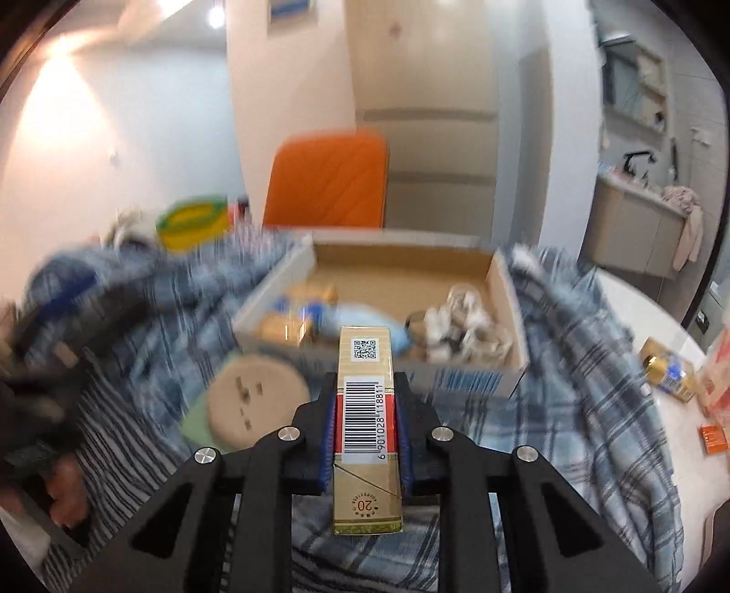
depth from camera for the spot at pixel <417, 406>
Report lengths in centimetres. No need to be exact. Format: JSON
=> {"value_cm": 9}
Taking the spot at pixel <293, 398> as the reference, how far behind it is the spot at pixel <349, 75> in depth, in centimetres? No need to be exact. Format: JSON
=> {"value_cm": 92}
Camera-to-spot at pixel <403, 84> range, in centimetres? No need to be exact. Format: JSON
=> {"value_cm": 74}
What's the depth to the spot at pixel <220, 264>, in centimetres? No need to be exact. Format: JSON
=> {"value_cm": 36}
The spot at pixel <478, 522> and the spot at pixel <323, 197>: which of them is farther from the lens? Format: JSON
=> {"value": "spot at pixel <323, 197>"}
